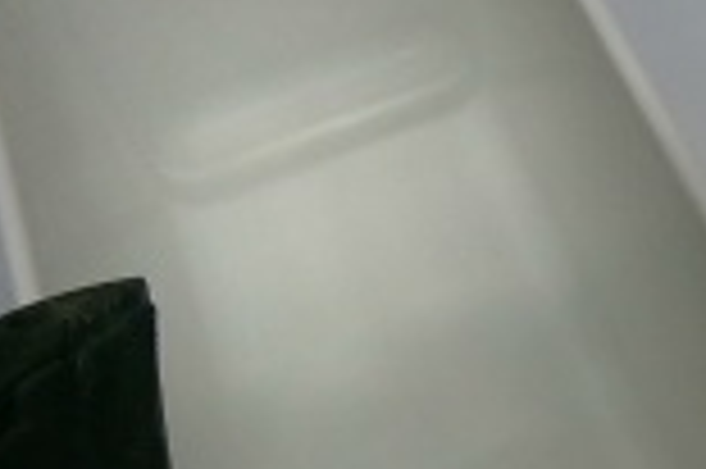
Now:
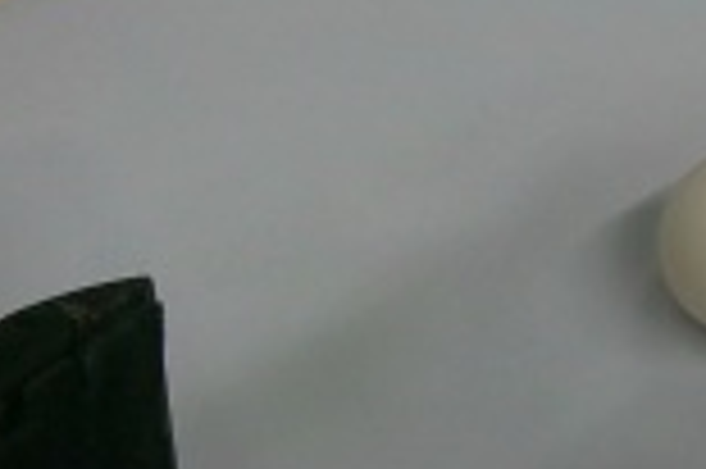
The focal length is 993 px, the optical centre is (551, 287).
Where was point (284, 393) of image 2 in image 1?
out of view
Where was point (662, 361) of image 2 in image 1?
out of view
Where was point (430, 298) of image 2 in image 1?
out of view
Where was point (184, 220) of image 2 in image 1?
out of view
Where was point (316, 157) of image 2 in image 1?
out of view
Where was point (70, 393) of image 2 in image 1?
on the gripper
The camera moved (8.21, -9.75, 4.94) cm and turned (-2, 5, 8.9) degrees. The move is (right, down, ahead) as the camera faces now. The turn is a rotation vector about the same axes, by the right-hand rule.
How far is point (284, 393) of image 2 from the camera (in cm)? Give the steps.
Same point in image 1: out of view, so can't triangulate
Depth by eye ≈ 21.6 cm
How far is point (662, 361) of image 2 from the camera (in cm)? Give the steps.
Same point in image 1: out of view, so can't triangulate
Depth by eye ≈ 21.6 cm
